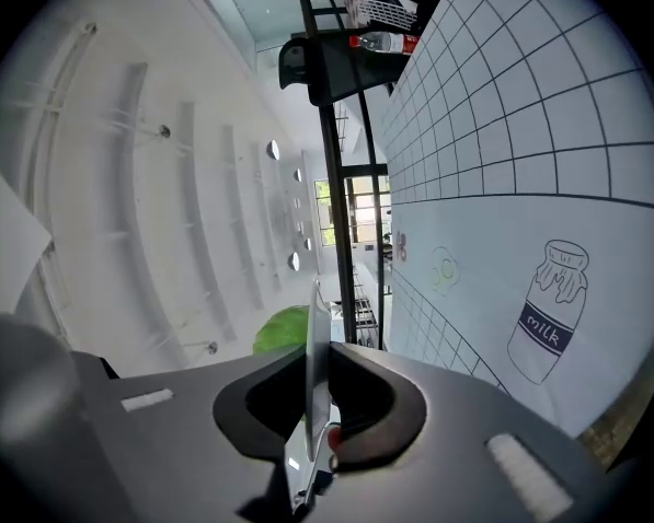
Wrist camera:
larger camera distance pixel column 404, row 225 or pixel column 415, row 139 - pixel column 404, row 225
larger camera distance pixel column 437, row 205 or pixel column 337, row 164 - pixel column 337, row 164
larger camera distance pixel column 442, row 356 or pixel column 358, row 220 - pixel column 358, row 220
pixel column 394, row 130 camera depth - 495 mm
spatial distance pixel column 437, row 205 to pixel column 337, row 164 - 564 mm
